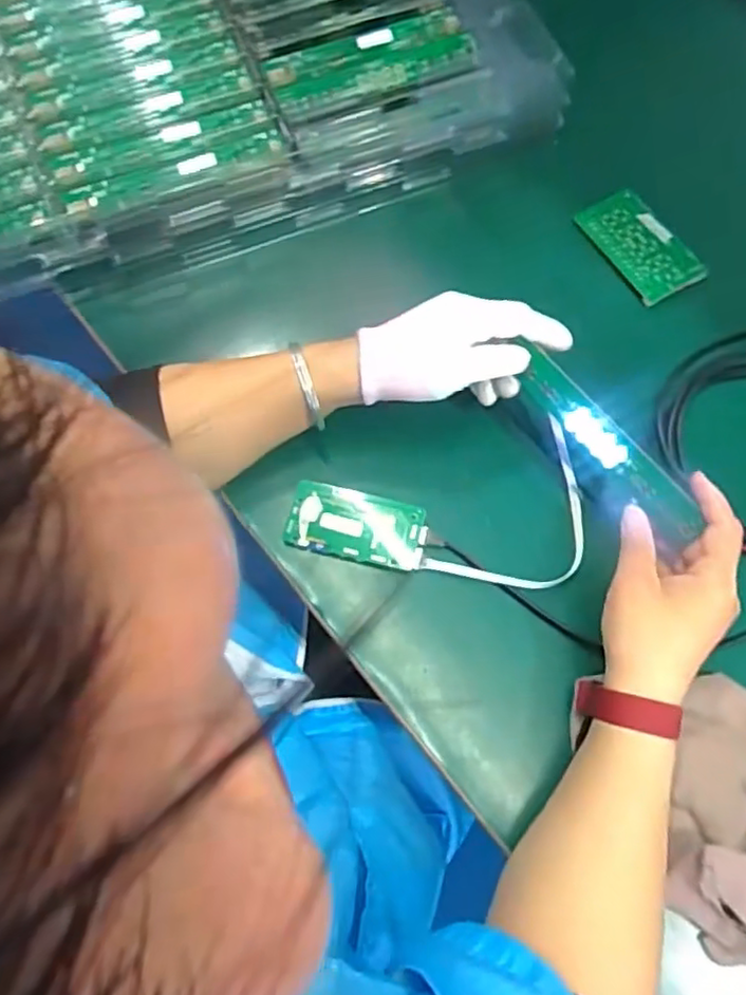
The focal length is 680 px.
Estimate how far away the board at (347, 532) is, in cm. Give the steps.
Edges: (289, 513), (424, 545)
True size: about 10.0 cm
Size in the image = sqrt((424 - 289)^2 + (545 - 513)^2) = 139 px
Distance from the camera = focal length * true size / size in the image = 680 * 10.0 / 139 = 48.9 cm
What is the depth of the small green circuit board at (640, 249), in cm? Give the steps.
Edges: (602, 199), (680, 292)
True size: about 10.3 cm
Size in the image = sqrt((680 - 602)^2 + (292 - 199)^2) = 121 px
Distance from the camera = focal length * true size / size in the image = 680 * 10.3 / 121 = 57.9 cm
